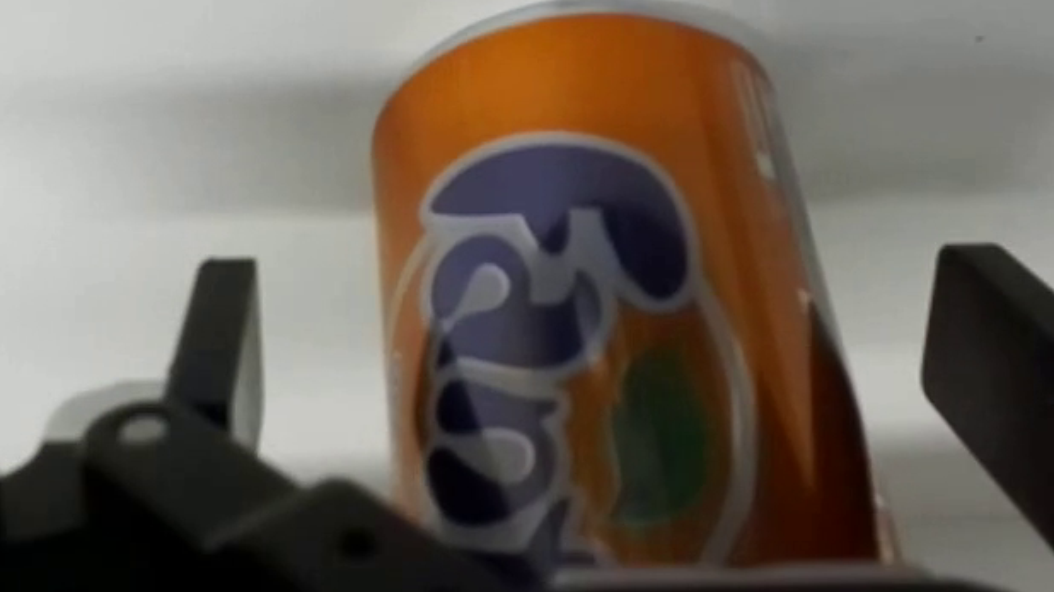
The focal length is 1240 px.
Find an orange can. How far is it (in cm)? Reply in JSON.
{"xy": [570, 121], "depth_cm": 14.7}
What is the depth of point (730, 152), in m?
0.15
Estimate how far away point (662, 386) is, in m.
0.13
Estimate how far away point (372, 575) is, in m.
0.09
